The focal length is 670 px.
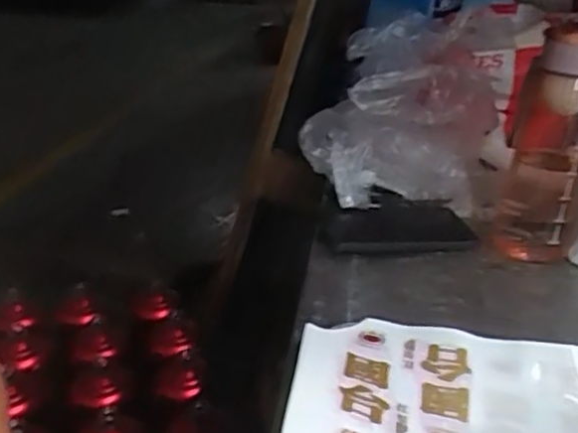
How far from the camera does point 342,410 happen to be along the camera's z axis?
0.424 metres

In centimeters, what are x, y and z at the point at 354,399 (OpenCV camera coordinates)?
(4.3, 11.9, 43.5)

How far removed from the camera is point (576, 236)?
0.677 meters

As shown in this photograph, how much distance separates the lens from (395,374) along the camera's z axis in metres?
0.464

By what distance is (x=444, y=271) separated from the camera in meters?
0.689

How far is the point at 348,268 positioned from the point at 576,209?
0.233 m

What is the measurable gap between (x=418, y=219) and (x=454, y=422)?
343 mm

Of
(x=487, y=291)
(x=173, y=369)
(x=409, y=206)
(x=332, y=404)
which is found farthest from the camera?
(x=173, y=369)

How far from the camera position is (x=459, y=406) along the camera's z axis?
1.459 ft

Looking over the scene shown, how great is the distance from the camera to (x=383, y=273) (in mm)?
678

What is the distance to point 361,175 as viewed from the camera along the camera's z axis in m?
0.806

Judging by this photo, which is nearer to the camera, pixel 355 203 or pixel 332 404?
pixel 332 404

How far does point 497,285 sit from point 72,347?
607 millimetres

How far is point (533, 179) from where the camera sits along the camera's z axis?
0.697 meters

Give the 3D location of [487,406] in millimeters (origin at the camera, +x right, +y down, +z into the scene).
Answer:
(133, 128, 448)

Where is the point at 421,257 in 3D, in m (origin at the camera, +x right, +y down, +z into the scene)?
(0.137, 0.043, 0.693)

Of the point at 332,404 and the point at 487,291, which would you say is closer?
the point at 332,404

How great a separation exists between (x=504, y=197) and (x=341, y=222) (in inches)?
7.42

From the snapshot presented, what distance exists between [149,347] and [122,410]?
0.138 metres

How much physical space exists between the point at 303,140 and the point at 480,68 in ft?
0.975

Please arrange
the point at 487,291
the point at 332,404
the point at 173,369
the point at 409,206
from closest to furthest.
the point at 332,404 → the point at 487,291 → the point at 409,206 → the point at 173,369

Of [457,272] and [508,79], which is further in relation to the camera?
[508,79]

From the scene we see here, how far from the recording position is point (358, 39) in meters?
0.946
